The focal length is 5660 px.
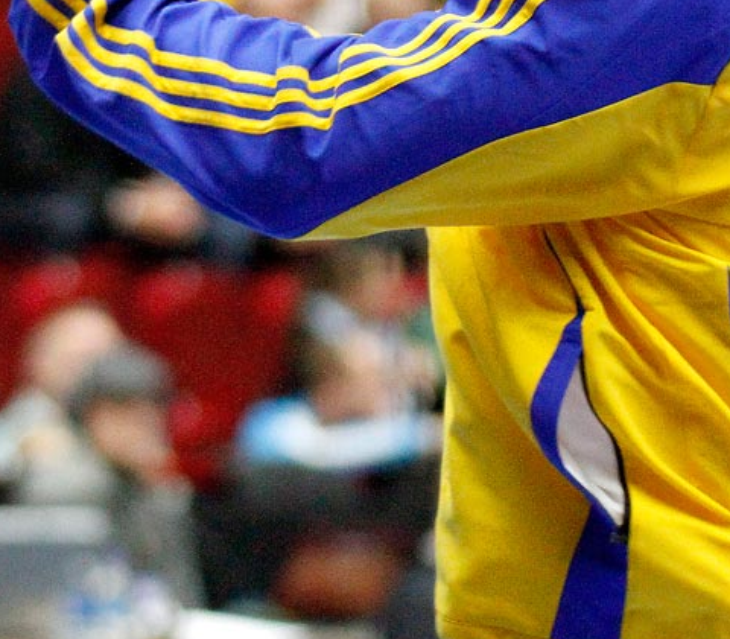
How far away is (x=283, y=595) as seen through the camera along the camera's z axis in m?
16.2

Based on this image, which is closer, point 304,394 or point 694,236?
point 694,236

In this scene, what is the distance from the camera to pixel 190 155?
5.55 m

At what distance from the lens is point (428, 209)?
5.59m

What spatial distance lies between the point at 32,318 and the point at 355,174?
12.6 metres

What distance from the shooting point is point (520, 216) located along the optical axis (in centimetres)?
563

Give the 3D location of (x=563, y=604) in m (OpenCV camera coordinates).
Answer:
(0.20, 0.29, 5.72)

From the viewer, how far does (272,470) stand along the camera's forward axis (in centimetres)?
1647

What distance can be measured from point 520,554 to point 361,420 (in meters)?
11.2

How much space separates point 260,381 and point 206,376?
0.19 metres

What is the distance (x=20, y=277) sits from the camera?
709 inches

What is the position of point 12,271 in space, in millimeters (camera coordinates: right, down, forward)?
(-1138, -155, 18350)

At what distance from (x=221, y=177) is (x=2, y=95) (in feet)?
42.2

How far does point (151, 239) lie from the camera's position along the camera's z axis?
1838cm

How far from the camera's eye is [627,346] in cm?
569

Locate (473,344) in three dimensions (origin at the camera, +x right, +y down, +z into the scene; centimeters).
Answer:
(11, 3, 585)

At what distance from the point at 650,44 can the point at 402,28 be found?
29cm

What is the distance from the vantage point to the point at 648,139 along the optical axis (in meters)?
5.58

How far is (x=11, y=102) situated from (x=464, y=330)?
1243cm

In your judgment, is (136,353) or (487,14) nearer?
(487,14)
